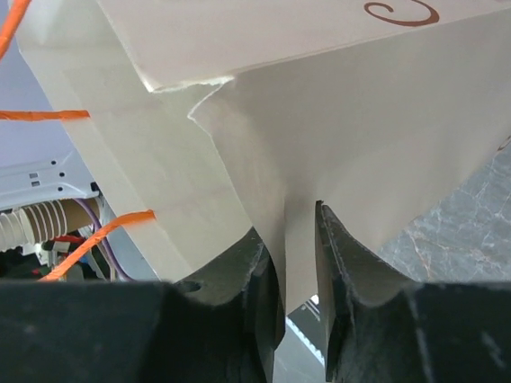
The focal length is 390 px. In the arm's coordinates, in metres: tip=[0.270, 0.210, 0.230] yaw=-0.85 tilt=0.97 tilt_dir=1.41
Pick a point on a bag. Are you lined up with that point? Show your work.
Bag: at (289, 79)
Going straight down, the gripper lands at: (490, 149)
Error right in the image ~ 0.021 m, ignoring height (the point only appears left of the landing spot because of the viewpoint)
Error up in the image ~ 0.048 m
Image right, in the arm's axes = (cos(yaw), sin(yaw)) = (cos(-0.85), sin(-0.85)) = (0.660, -0.751)
Image up, in the arm's axes = (-sin(yaw), cos(yaw)) = (0.751, 0.660)
Move = error right * image right + error up * image up = 0.021 * (0.660, -0.751) + 0.048 * (0.751, 0.660) = (0.050, 0.016) m
New position = tip + move = (0.270, 0.210) + (0.050, 0.016) = (0.320, 0.226) m
Length of the move = sqrt(0.050**2 + 0.016**2) = 0.052 m
Lined up (within 0.02 m)? 0.052 >= 0.02, so no
